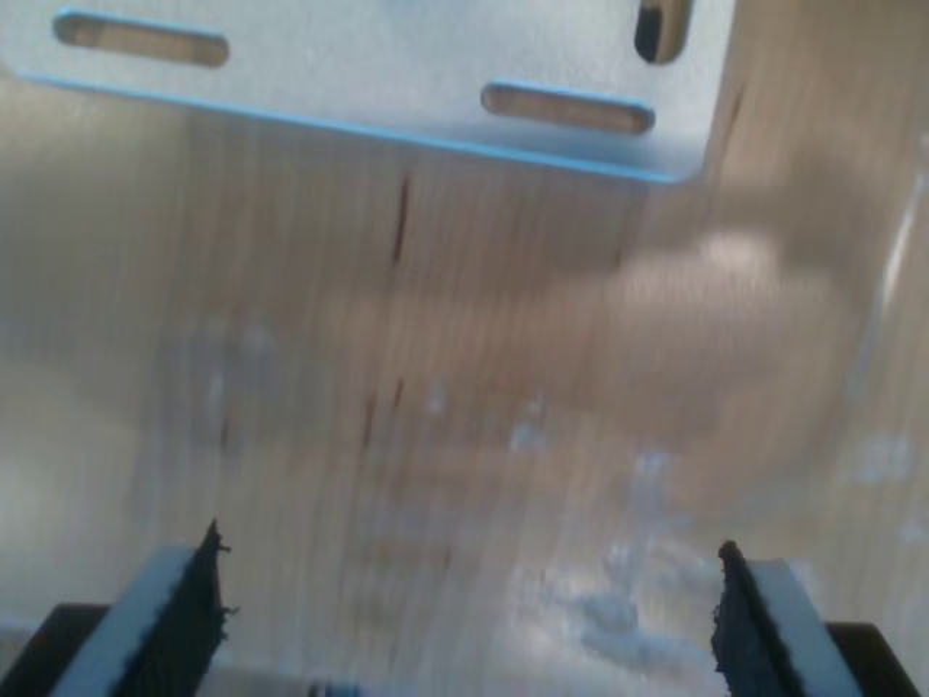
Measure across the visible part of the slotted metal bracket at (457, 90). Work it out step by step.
True size ~ 11.2 cm
Edge pixels: (95, 90), (717, 90)
Apparent size = 717 - 95 = 622 px
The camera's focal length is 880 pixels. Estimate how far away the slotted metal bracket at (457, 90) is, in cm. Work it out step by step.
Distance = focal length * true size / apparent size = 880 * 11.2 / 622 = 15.8 cm
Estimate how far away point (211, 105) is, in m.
0.161
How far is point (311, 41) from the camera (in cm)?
15.8
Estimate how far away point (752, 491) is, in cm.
17.4
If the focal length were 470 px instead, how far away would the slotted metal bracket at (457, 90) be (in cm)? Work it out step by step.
Distance = focal length * true size / apparent size = 470 * 11.2 / 622 = 8.5 cm
